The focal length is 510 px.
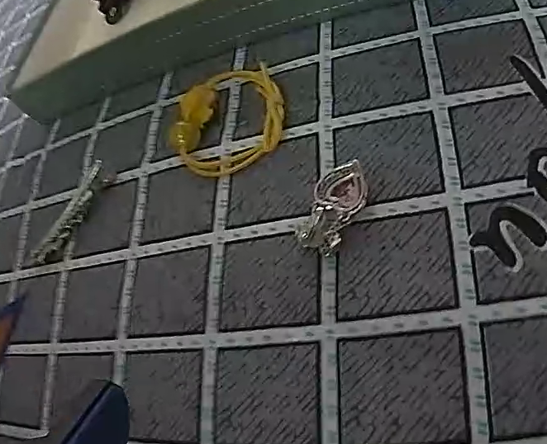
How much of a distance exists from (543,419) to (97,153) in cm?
22.9

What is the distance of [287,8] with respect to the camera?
21.2cm

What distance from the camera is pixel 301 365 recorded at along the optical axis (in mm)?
152

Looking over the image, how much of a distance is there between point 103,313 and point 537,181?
0.17 metres

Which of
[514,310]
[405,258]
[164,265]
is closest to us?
[514,310]

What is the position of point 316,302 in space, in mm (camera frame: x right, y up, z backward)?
(13, -25, -159)

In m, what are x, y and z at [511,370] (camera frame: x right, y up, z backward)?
(0.064, -0.041, -0.123)

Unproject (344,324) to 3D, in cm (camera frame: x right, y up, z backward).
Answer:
(2.1, -3.1, -15.2)

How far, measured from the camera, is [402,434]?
129 mm

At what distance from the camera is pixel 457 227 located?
0.15m

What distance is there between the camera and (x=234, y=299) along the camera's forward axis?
174 millimetres

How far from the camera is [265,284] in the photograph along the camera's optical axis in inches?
6.72

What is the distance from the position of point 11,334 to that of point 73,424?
0.546 ft

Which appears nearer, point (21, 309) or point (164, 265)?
point (164, 265)

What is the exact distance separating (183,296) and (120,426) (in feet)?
0.28

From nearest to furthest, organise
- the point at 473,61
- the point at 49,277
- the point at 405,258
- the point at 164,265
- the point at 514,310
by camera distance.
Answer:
the point at 514,310, the point at 405,258, the point at 473,61, the point at 164,265, the point at 49,277

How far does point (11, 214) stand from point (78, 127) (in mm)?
64

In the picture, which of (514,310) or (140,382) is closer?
(514,310)

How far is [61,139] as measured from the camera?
0.27 m

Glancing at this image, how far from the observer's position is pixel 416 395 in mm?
132

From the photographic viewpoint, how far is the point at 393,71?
0.19 m

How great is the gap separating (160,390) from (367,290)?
0.08 m
